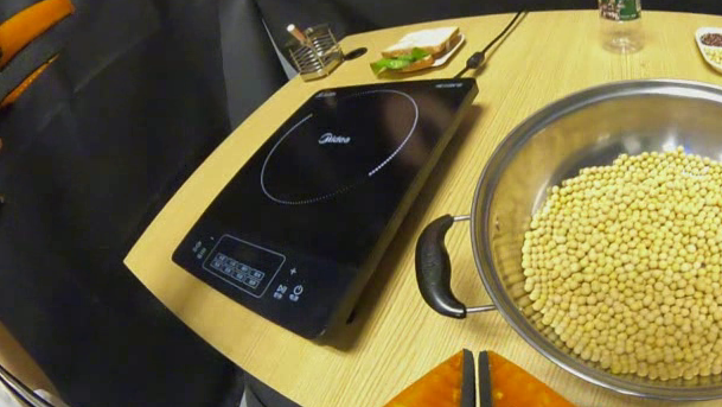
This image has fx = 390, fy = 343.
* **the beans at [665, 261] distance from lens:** 19.7 centimetres
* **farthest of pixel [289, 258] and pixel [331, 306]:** pixel [289, 258]
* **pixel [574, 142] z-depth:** 27.5 centimetres
